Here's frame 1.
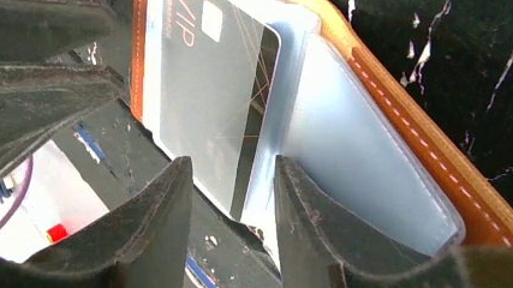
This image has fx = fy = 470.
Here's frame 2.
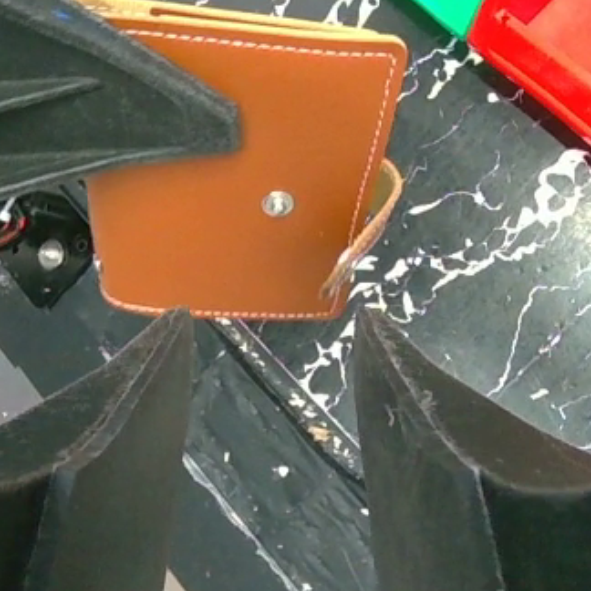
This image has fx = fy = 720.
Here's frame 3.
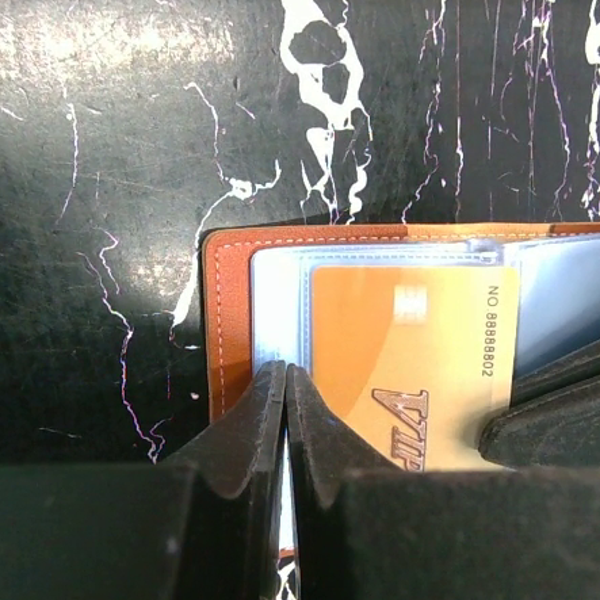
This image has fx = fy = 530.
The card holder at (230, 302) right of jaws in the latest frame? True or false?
False
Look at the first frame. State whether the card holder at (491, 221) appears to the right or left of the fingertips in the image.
right
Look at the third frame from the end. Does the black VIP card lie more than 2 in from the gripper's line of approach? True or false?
False
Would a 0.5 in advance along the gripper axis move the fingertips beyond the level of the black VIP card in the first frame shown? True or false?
False
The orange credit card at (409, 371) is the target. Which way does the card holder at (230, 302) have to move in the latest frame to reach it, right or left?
right
